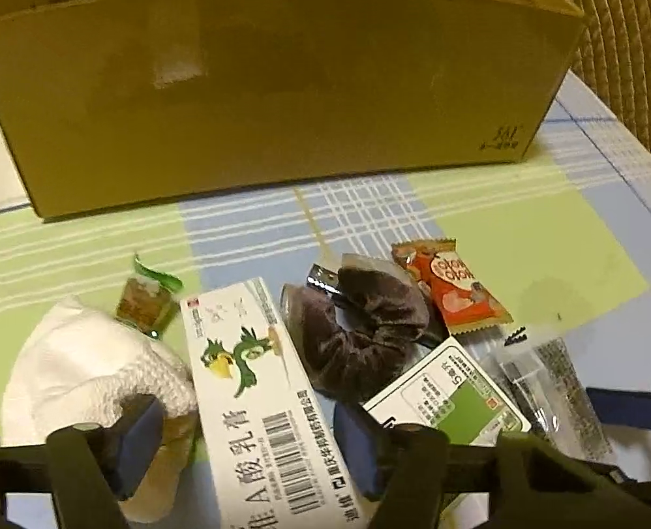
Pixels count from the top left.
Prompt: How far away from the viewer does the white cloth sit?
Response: 15.6 centimetres

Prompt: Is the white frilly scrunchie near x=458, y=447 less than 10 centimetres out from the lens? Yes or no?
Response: I can't answer that: there isn't a white frilly scrunchie in the photo.

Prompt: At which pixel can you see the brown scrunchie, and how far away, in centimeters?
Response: x=361, y=330, 21.0 centimetres

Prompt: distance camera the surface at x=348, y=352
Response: 20.1 centimetres

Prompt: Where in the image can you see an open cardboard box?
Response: x=263, y=89

